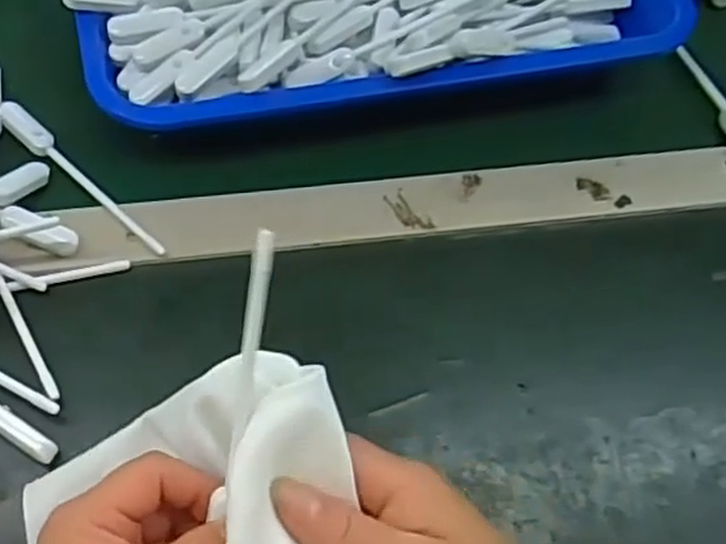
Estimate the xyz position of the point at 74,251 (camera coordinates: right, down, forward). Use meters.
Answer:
(-0.161, -0.012, 0.407)

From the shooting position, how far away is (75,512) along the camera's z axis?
264 mm

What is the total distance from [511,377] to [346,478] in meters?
0.160

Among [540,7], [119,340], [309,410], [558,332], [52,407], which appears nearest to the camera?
[309,410]

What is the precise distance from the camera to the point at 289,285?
0.431 m

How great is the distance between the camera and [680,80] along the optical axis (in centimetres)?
54.1

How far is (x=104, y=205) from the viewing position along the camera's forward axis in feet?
1.377

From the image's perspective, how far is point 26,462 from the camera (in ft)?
1.163

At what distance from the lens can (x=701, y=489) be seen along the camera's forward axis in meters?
0.416

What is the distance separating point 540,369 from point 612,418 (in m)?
0.041

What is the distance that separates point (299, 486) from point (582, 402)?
7.75 inches

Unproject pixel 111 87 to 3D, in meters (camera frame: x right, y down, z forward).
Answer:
(-0.146, -0.106, 0.429)

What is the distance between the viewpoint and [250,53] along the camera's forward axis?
1.480 feet

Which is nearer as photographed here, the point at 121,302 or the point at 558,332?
the point at 121,302

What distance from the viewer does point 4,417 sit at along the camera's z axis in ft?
1.129

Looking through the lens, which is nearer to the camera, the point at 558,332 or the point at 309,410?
the point at 309,410

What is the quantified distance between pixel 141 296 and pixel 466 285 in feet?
0.584

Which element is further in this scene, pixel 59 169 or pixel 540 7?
pixel 540 7

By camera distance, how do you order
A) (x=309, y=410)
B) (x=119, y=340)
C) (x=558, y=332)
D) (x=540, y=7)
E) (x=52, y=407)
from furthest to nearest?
(x=540, y=7)
(x=558, y=332)
(x=119, y=340)
(x=52, y=407)
(x=309, y=410)

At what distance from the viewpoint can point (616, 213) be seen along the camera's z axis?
49.2 centimetres

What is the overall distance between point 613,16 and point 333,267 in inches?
10.63

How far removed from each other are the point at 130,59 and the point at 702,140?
35.4 cm

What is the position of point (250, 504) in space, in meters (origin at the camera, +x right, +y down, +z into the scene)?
(-0.041, 0.081, 0.265)
